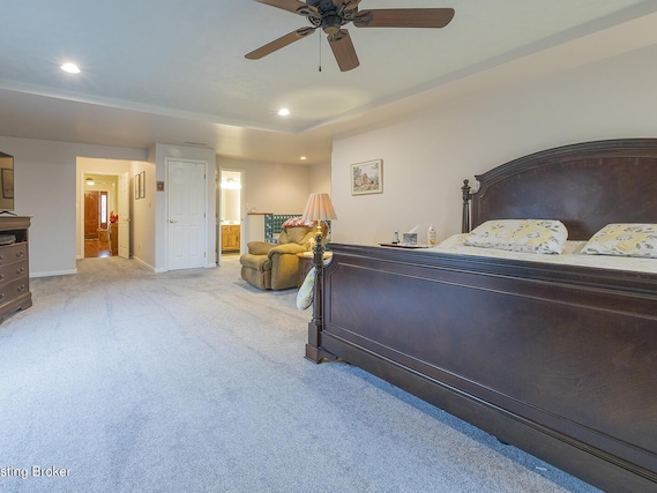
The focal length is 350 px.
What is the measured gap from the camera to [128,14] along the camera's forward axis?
7.63ft

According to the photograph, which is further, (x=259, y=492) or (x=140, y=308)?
(x=140, y=308)

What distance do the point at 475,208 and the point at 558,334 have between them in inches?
96.1

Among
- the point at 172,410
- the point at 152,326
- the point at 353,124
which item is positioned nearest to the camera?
the point at 172,410

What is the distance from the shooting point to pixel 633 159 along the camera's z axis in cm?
267

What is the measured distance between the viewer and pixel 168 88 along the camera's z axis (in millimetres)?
3657

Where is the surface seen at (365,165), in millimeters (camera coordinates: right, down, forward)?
(523, -1164, 5002)

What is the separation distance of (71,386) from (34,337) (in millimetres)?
1223

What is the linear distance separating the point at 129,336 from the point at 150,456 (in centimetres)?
174

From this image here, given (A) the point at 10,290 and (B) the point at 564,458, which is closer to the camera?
(B) the point at 564,458

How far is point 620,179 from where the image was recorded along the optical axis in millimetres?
2713

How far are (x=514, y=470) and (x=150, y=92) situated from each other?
448cm

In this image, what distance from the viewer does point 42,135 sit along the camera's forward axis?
17.3 feet

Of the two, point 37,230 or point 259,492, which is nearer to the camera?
point 259,492

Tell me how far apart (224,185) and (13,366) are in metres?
7.99

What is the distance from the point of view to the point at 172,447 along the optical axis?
154 cm

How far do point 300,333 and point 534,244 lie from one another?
204cm

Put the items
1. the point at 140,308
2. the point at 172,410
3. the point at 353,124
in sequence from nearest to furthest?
the point at 172,410 < the point at 140,308 < the point at 353,124

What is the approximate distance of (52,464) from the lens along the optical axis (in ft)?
4.61

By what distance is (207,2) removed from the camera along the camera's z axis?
222 cm

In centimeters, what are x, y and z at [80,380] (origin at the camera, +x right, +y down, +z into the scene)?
(-159, 85, 214)

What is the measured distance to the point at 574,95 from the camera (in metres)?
3.08

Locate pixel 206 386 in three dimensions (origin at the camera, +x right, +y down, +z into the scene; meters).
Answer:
(-0.76, 0.87, 2.12)
